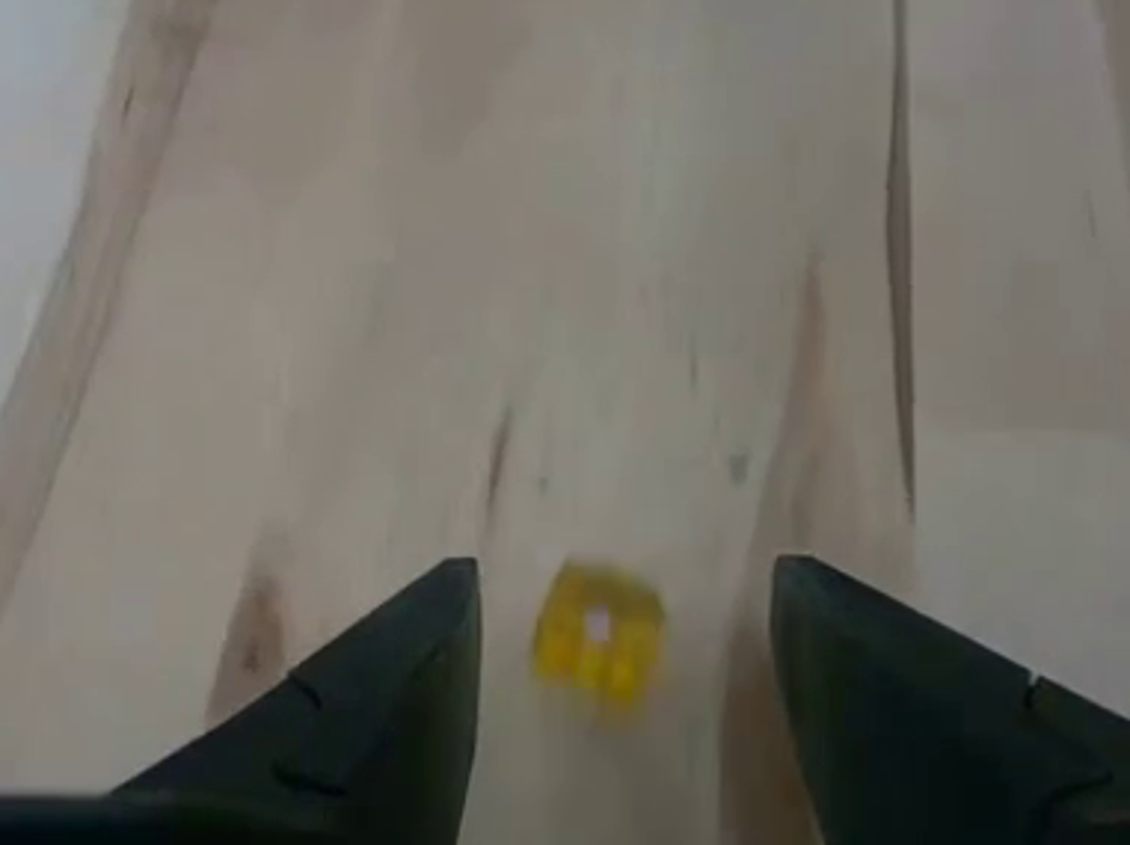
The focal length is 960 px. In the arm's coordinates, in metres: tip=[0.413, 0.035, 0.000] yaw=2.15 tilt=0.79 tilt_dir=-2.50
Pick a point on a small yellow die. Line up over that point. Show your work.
Small yellow die: at (597, 633)
Spot straight below the gripper: (632, 619)
Gap right in the image ~ -0.004 m
Gap up in the image ~ -0.001 m
Image right, in the arm's axes = (cos(yaw), sin(yaw)) = (cos(2.15), sin(2.15)) = (-0.547, 0.837)
Image up, in the arm's axes = (-sin(yaw), cos(yaw)) = (-0.837, -0.547)
Move = gap right * image right + gap up * image up = -0.004 * (-0.547, 0.837) + (-0.001) * (-0.837, -0.547) = (0.003, -0.003) m
Goal = tip + move = (0.413, 0.035) + (0.003, -0.003) = (0.416, 0.032) m
Length of the move = sqrt(0.003**2 + (-0.003)**2) = 0.004 m
Lined up to begin with (within 0.02 m)? 0.004 < 0.02, so yes
